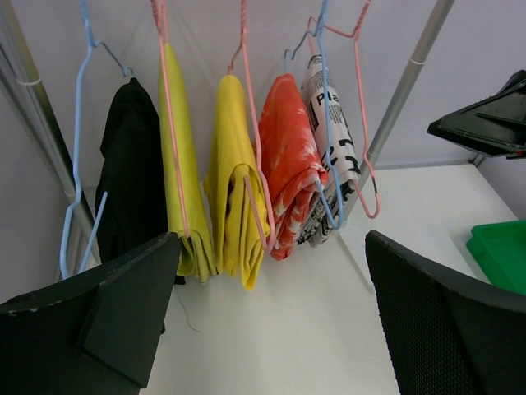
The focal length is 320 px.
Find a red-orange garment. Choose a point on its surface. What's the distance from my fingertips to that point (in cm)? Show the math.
Where the fingertips would meet: at (269, 239), depth ≈ 14.9 cm
Red-orange garment: at (287, 157), depth ≈ 41.6 cm
Ahead = object depth - fingertip depth = 41.6 - 14.9 = 26.7 cm
Right of the fingertips ≈ 2.5 cm
Down from the fingertips ≈ -7.1 cm
Distance = sqrt(ahead^2 + right^2 + down^2) = sqrt(26.7^2 + 2.5^2 + (-7.1)^2) = 27.7 cm
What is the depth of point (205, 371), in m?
0.56
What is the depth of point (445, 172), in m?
0.98
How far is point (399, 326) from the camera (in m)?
0.11
